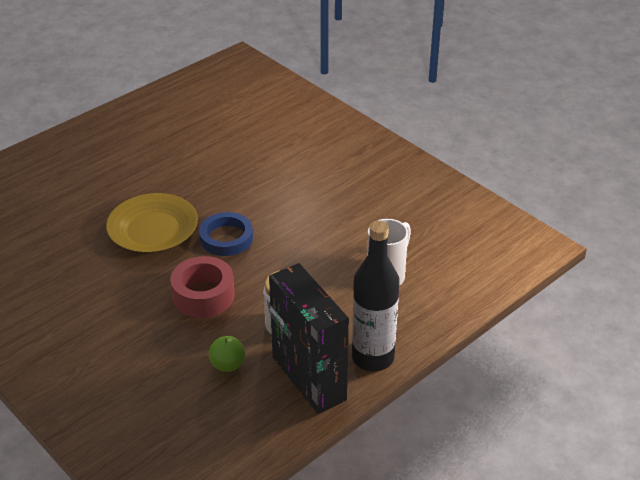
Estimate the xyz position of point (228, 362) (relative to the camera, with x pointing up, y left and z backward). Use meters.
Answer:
(-0.210, 0.157, -1.808)

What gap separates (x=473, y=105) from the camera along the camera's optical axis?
11.687 ft

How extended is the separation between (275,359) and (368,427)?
2.445 feet

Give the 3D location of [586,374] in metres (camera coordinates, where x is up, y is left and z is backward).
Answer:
(-0.339, -0.672, -2.661)

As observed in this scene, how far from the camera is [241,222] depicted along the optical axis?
83.20 inches

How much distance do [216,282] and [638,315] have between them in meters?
1.33

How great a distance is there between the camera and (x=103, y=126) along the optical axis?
2.40 metres

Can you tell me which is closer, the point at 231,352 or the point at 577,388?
the point at 231,352

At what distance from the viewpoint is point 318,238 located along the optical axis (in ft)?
6.92

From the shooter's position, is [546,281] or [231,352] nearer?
[231,352]

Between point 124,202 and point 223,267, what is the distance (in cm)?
31.4

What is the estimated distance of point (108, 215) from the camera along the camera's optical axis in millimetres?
2163

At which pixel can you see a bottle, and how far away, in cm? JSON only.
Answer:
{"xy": [375, 304], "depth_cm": 173.5}

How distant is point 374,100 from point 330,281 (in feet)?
5.49

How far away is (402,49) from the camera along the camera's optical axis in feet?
12.58

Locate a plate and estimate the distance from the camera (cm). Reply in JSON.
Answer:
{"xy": [152, 222], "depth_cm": 214.0}

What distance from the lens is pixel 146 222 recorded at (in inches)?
84.25

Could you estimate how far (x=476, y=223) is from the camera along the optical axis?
2.14 m

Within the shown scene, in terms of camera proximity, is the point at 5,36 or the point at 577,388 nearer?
the point at 577,388
